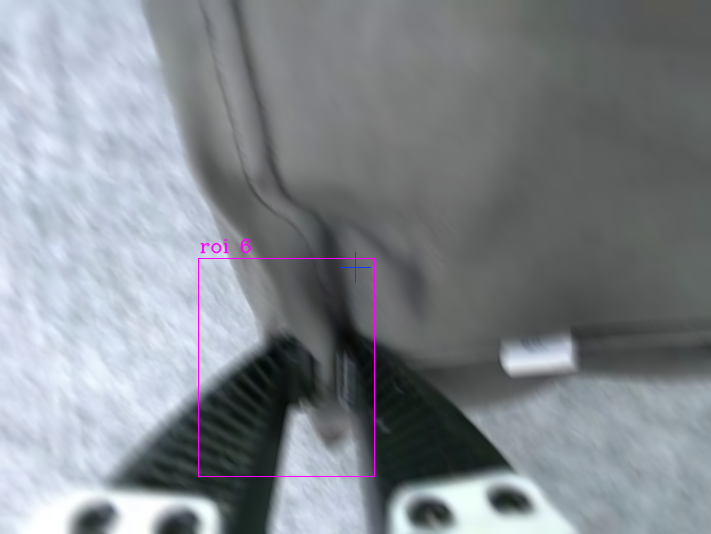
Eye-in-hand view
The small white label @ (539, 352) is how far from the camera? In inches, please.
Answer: 5.0 in
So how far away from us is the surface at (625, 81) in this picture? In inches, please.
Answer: 4.4 in
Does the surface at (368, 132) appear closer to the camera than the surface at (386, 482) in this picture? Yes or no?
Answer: no
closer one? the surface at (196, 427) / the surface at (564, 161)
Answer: the surface at (196, 427)
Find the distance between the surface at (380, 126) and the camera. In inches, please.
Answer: 4.6 in
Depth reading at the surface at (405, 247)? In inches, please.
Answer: 5.0 in
